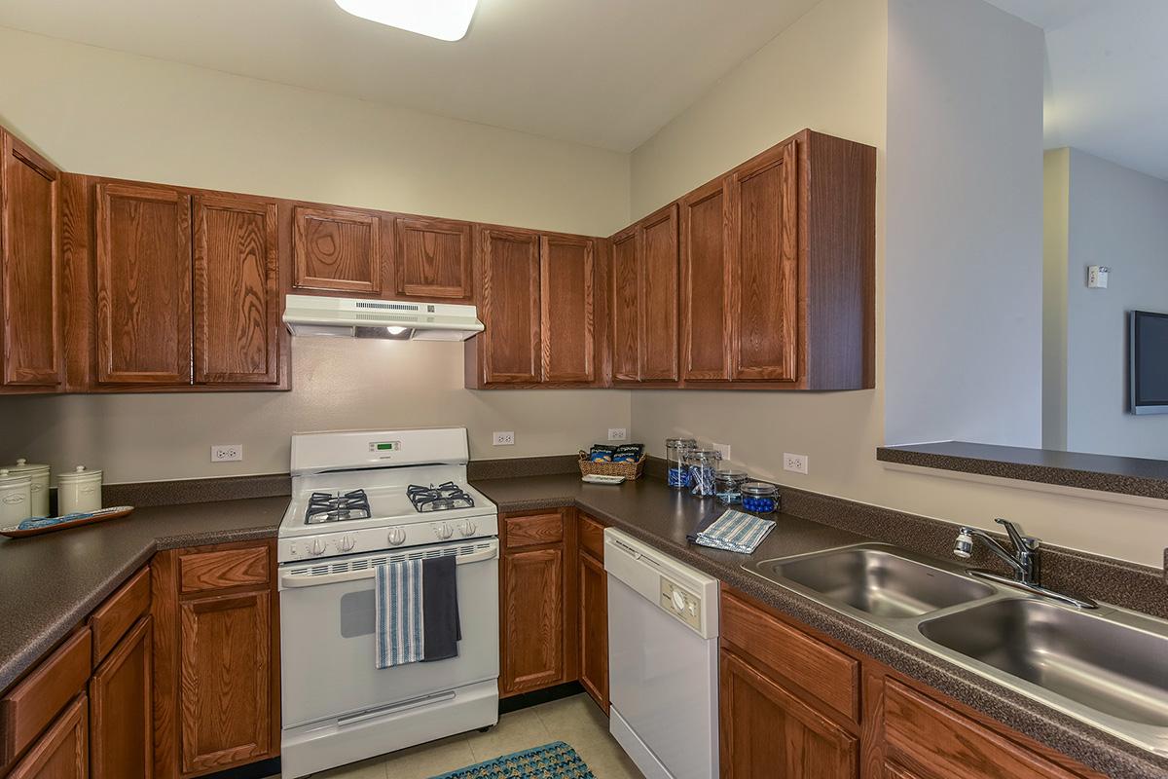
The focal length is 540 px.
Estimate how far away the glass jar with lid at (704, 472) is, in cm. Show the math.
Endpoints: (704, 448), (704, 497)
Actual size ≈ 22.9 cm
Apparent size = 497 - 448 = 49 px
Distance from the camera = focal length × actual size / apparent size = 540 × 22.9 / 49 = 252.4 cm
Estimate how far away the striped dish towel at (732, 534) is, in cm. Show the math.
Endpoints: (689, 537), (775, 524)
Actual size ≈ 29.2 cm
Apparent size = √((775 - 689)² + (537 - 524)²) = 87 px
Distance from the camera = focal length × actual size / apparent size = 540 × 29.2 / 87 = 181.2 cm
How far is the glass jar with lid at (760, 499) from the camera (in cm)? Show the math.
Endpoints: (740, 497), (780, 497)
Actual size ≈ 15.8 cm
Apparent size = 780 - 740 = 40 px
Distance from the camera = focal length × actual size / apparent size = 540 × 15.8 / 40 = 213.3 cm
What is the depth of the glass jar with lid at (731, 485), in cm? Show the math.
Endpoints: (731, 469), (731, 505)
Actual size ≈ 15.9 cm
Apparent size = 505 - 469 = 36 px
Distance from the camera = focal length × actual size / apparent size = 540 × 15.9 / 36 = 238.5 cm
